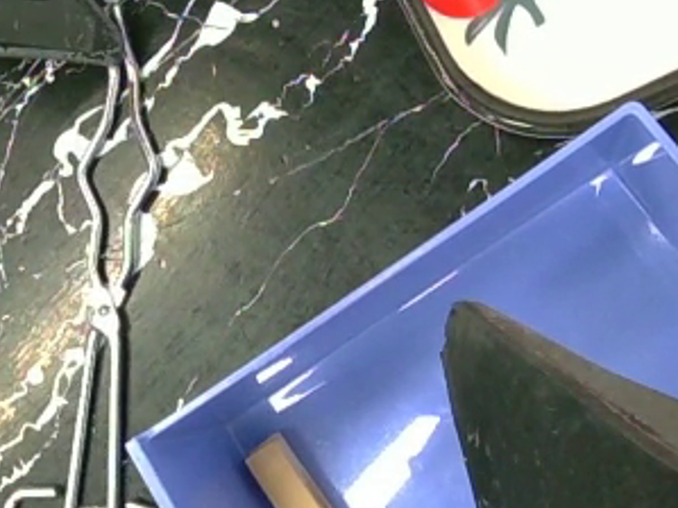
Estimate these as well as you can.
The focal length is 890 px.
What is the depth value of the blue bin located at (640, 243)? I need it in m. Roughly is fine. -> Around 0.30 m
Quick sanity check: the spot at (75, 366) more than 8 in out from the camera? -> Yep
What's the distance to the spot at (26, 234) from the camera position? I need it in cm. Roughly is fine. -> Around 35 cm
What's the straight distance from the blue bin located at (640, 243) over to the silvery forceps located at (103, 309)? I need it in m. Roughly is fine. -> Around 0.19 m
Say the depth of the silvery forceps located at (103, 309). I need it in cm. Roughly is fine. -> Around 34 cm
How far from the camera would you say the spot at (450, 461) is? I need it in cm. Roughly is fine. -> Around 31 cm
